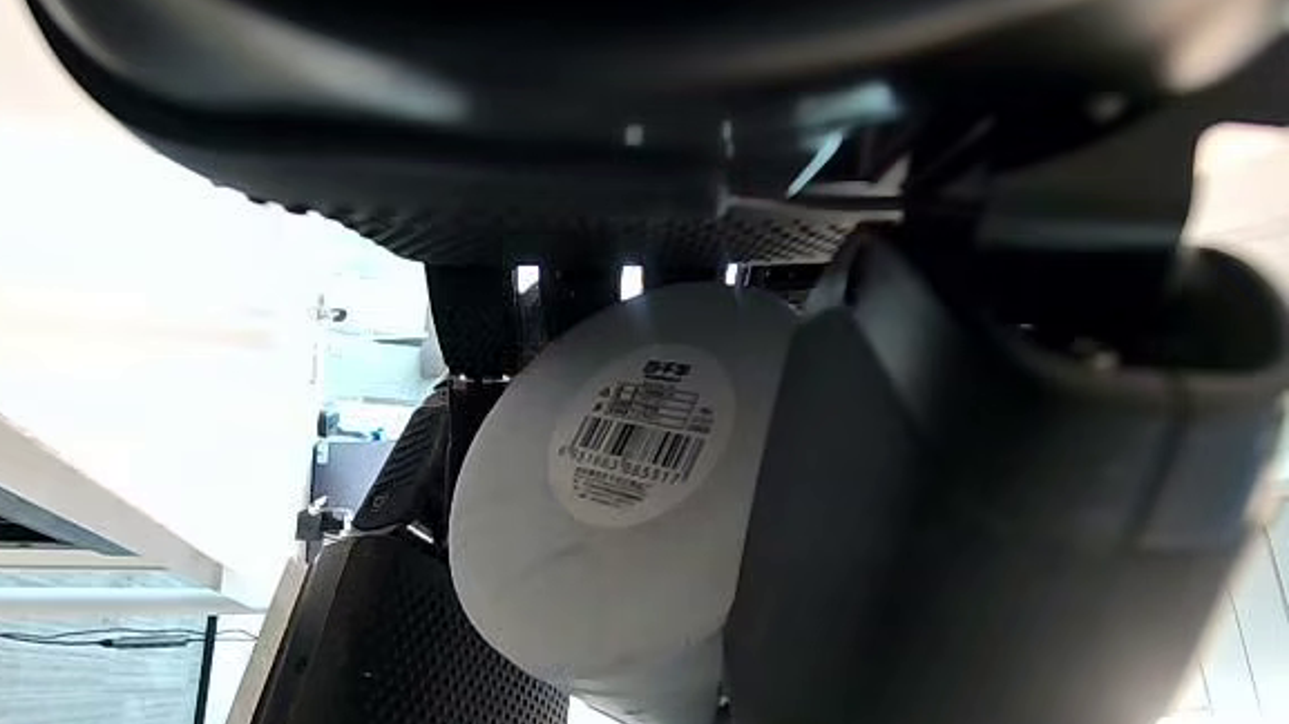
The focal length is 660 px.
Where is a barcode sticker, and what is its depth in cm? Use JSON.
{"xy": [642, 434], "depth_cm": 8.7}
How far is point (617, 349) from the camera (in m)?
0.094
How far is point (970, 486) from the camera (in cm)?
4.1
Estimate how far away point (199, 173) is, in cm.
5.7
